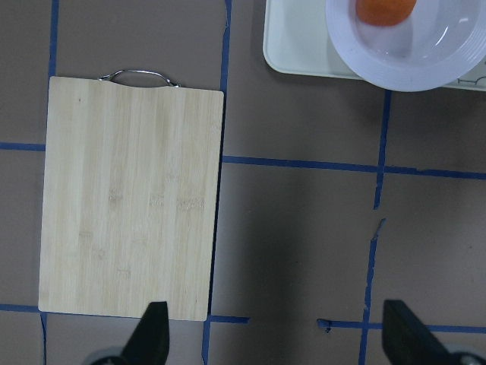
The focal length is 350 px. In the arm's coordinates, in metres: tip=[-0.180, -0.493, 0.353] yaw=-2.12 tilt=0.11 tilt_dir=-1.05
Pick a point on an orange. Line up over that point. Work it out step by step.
Orange: at (373, 11)
Spot straight below the gripper: (243, 218)
Error right in the image ≈ 0.168 m
Error up in the image ≈ 0.267 m
Image right, in the arm's axes = (cos(yaw), sin(yaw)) = (cos(-2.12), sin(-2.12)) = (-0.522, -0.853)
Image up, in the arm's axes = (-sin(yaw), cos(yaw)) = (0.853, -0.522)
Move = error right * image right + error up * image up = 0.168 * (-0.522, -0.853) + 0.267 * (0.853, -0.522) = (0.140, -0.283) m
New position = tip + move = (-0.180, -0.493) + (0.140, -0.283) = (-0.040, -0.776) m
Distance to move = sqrt(0.140^2 + (-0.283)^2) = 0.316 m
Lined up already (within 0.02 m)? 0.316 >= 0.02, so no
